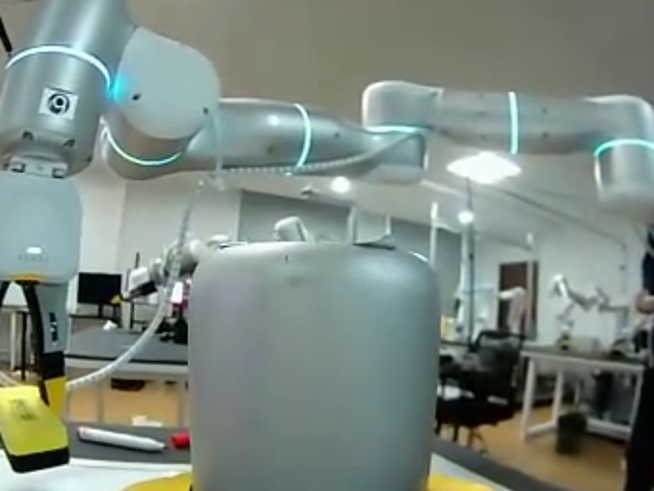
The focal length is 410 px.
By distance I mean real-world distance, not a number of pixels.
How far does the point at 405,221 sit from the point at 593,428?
324.3cm

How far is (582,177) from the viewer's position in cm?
375.1

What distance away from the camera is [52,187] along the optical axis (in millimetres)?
247

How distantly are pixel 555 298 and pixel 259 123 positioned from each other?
12.107ft

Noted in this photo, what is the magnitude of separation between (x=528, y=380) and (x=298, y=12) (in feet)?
10.782

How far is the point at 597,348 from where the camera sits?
3132 millimetres

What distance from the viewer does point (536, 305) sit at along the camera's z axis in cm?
484.4

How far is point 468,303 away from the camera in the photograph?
497.9cm

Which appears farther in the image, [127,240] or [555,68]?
[127,240]

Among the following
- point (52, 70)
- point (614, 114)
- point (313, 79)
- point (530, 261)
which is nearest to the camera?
point (52, 70)

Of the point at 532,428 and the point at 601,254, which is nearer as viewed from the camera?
the point at 532,428

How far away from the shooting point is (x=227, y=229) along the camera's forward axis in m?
4.684

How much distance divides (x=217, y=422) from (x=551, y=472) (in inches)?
111.01

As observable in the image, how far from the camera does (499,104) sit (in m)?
0.546

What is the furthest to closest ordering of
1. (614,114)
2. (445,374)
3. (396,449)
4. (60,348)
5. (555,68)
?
(555,68), (445,374), (614,114), (60,348), (396,449)

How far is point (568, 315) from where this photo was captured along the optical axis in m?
3.211

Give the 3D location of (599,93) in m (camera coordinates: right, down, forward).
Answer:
(2.045, -1.243, 2.432)

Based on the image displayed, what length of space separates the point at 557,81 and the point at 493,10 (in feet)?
2.947

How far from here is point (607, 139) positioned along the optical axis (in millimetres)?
492

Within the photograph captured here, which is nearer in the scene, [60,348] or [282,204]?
[60,348]

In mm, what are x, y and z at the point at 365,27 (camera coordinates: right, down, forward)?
(241, -1372, 2276)

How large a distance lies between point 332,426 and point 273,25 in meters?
2.665

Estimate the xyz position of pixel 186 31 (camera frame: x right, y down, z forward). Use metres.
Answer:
(-0.888, -1.438, 2.297)
